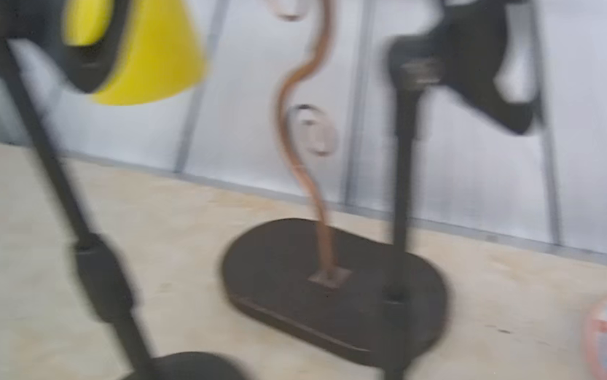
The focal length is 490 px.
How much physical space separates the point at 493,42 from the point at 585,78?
30.1 cm

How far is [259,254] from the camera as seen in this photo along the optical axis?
46.1 centimetres

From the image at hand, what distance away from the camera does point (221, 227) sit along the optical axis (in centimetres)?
53.8

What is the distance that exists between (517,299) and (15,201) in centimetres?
55.8

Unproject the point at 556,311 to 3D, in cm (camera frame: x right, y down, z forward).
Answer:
(21.2, 9.5, 37.1)

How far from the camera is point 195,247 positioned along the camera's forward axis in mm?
516

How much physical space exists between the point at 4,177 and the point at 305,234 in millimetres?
410

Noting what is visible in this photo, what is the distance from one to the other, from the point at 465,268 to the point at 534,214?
0.100 metres

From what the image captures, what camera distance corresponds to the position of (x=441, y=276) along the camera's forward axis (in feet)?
1.310

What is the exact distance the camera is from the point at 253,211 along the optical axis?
55.4 centimetres

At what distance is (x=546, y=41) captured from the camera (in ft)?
1.319

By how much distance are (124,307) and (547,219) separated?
0.386m

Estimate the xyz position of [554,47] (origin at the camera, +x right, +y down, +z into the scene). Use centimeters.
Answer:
(21.3, -11.1, 40.1)

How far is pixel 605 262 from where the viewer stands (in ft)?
1.385

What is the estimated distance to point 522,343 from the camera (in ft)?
1.152

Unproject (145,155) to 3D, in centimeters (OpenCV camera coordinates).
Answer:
(-19.4, -3.4, 69.3)

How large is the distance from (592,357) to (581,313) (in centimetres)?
4.5

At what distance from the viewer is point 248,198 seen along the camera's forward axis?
1.891ft
